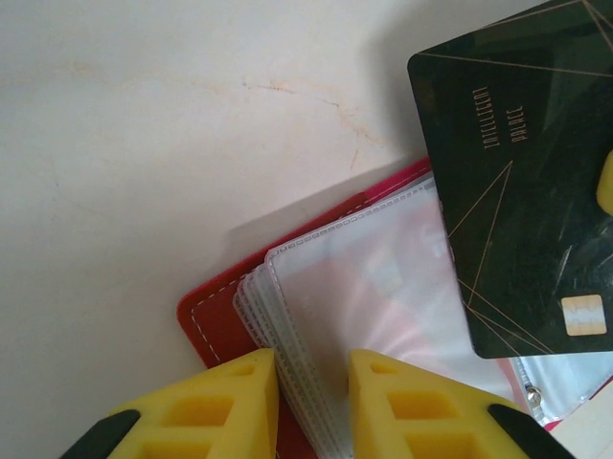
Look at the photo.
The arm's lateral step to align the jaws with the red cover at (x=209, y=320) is 2.6 centimetres to the left.
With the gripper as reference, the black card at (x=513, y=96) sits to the right.
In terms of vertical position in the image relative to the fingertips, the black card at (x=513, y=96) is further up.
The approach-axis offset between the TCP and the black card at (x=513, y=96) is 2.0 centimetres.
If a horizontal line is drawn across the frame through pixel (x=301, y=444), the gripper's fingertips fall above it.
